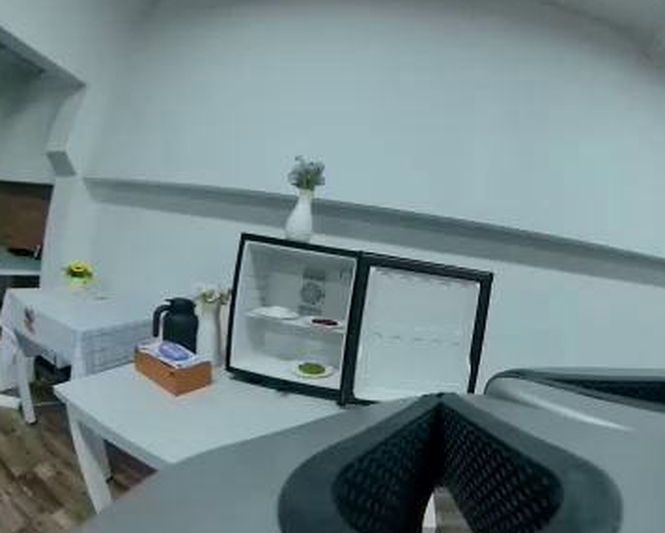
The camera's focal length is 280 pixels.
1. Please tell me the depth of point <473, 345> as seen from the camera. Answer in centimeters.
76.3
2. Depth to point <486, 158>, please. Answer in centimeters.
114.7
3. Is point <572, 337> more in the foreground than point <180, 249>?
yes
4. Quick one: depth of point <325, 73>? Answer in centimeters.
141.0
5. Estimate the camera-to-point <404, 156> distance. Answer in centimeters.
126.4
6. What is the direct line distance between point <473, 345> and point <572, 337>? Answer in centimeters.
82.6
